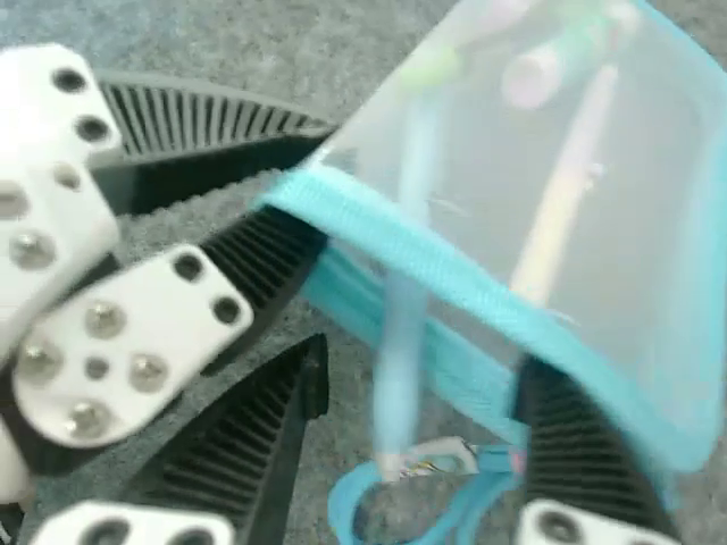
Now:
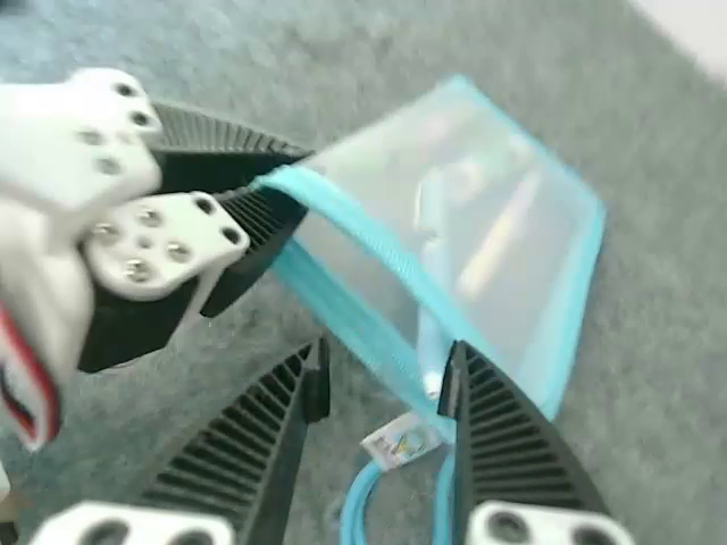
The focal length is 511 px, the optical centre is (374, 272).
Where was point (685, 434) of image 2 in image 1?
out of view
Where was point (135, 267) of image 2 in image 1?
moved
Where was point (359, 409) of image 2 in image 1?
[373, 367]
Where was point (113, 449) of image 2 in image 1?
hidden
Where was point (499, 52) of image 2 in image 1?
out of view
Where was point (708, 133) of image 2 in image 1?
out of view
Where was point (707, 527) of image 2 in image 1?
out of view
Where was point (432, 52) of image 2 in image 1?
out of view
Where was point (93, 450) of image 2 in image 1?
hidden
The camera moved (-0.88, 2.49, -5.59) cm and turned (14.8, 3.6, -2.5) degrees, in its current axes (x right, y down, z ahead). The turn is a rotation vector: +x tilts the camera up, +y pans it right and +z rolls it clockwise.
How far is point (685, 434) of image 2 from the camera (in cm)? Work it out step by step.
Same point in image 1: out of view, so can't triangulate
Depth ~ 27.3 cm
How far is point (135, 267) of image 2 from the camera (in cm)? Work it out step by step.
Same point in image 1: it moved, so can't triangulate
Depth ~ 11.1 cm
